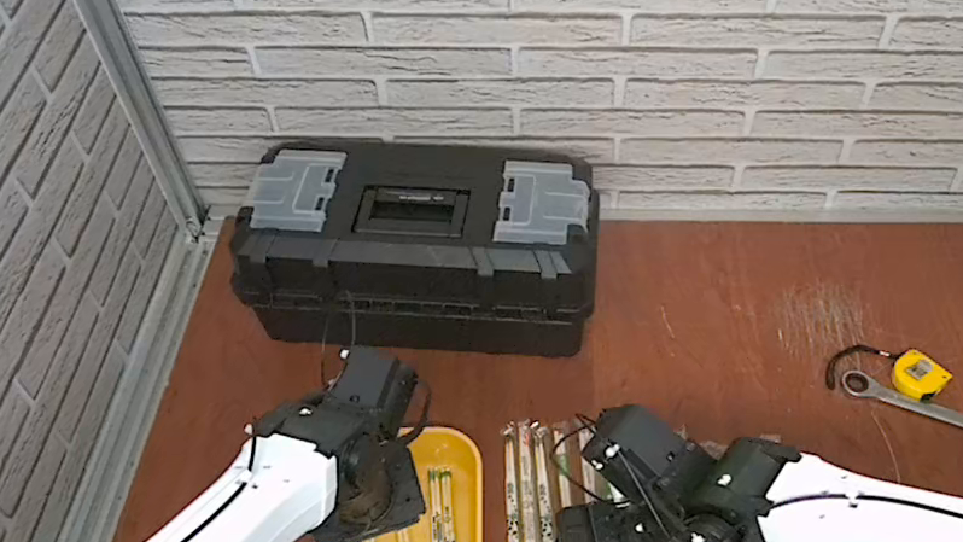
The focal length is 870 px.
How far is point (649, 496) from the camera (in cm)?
65.1
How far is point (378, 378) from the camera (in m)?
0.713
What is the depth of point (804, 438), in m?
1.012
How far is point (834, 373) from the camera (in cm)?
106.5
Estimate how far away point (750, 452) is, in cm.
62.7
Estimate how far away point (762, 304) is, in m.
1.141
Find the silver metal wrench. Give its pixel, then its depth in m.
(862, 385), 1.053 m
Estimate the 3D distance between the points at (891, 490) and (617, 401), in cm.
51.1
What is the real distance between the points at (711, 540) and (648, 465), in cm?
7.4
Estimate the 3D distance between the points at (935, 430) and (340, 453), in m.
0.720
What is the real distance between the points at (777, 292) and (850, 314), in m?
0.095
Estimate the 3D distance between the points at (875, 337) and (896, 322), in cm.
3.7
